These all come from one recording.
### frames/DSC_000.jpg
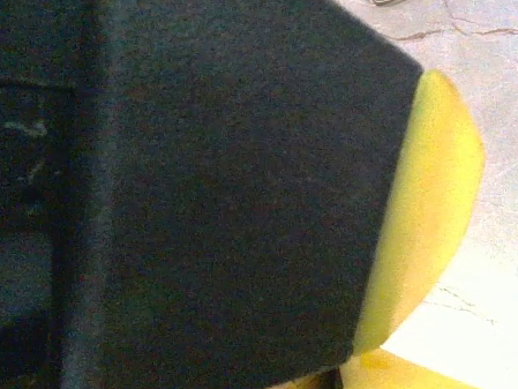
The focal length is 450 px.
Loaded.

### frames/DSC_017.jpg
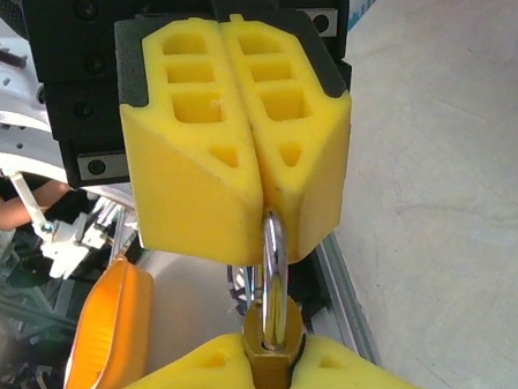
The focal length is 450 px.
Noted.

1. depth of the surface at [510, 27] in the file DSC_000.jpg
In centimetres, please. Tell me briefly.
12.5 cm from the camera.
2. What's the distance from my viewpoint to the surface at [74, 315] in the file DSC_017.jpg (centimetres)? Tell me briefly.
Around 328.8 cm.
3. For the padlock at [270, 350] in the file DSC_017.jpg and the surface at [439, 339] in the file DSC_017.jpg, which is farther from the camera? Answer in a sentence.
The surface at [439, 339] in the file DSC_017.jpg is the farther one.
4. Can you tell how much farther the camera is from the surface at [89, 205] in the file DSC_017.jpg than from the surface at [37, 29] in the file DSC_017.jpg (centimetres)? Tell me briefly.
About 121.3 cm further away.
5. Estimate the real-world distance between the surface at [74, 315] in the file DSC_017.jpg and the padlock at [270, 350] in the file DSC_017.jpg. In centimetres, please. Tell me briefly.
357.7 cm or so.
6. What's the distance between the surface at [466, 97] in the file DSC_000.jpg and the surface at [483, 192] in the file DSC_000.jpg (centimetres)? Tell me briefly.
Best guess: 2.8 cm.
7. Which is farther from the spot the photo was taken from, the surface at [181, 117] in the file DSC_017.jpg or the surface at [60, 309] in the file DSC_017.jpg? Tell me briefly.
The surface at [60, 309] in the file DSC_017.jpg, by depth.
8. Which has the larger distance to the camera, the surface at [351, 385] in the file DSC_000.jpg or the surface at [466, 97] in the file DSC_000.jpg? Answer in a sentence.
The surface at [466, 97] in the file DSC_000.jpg is more distant.
